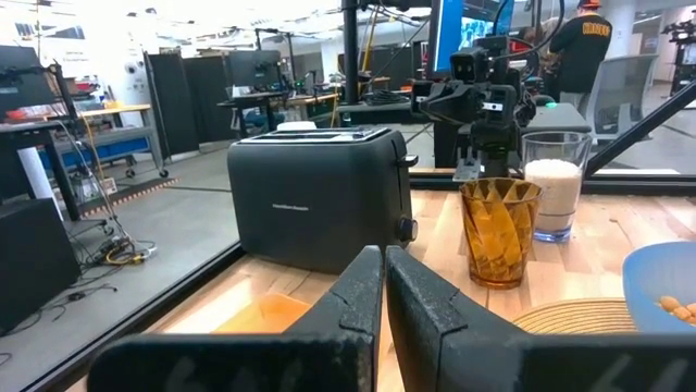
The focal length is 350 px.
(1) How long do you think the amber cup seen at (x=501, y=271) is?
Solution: My estimate is 13.1 centimeters.
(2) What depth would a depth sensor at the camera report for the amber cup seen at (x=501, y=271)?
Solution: I'd estimate 40.6 centimeters.
